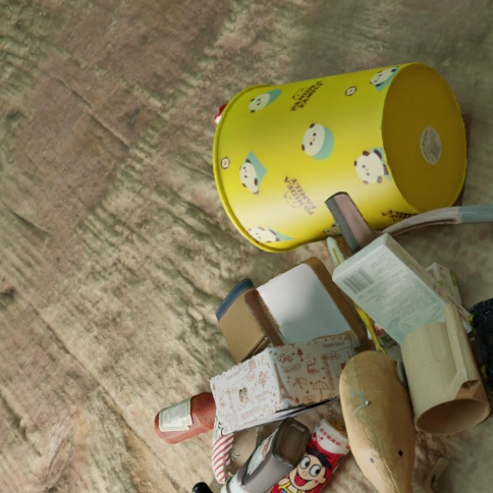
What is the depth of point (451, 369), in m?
1.008
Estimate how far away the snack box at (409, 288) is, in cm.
109.8
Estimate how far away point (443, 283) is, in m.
1.135
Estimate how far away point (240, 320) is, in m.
1.393
